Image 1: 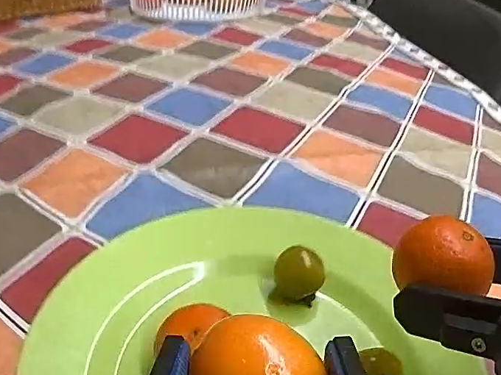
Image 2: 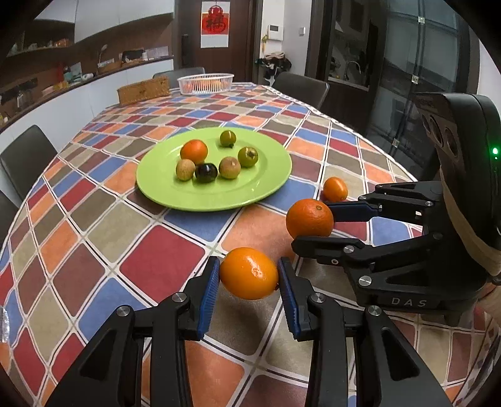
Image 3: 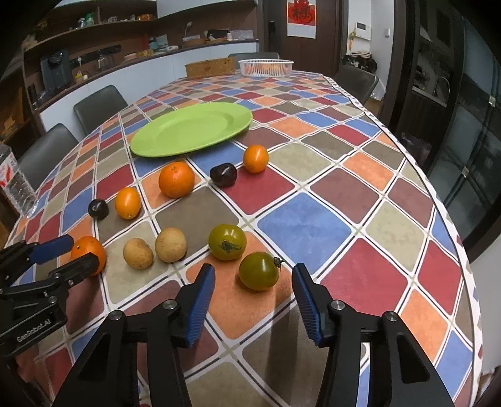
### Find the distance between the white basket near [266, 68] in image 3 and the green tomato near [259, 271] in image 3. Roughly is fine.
0.89 metres

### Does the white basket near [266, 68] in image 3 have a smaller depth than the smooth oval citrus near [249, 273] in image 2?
no

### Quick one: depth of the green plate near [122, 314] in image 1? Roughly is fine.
0.22 metres

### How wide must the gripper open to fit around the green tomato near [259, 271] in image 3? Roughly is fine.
0.03 metres

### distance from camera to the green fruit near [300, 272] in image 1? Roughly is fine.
0.23 metres

